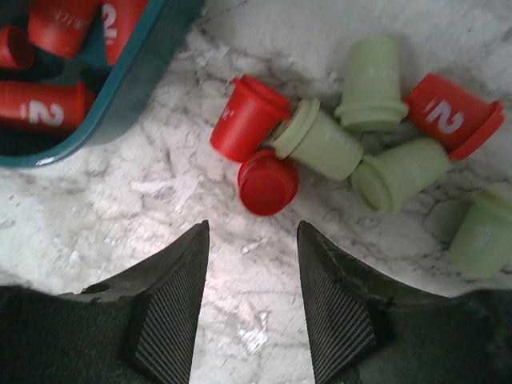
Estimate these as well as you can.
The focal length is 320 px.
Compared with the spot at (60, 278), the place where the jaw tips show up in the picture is higher.
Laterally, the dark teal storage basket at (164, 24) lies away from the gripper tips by 3.5 centimetres left.
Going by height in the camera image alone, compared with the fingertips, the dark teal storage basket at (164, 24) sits higher.
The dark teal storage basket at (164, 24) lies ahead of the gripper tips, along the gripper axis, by 6.3 centimetres.
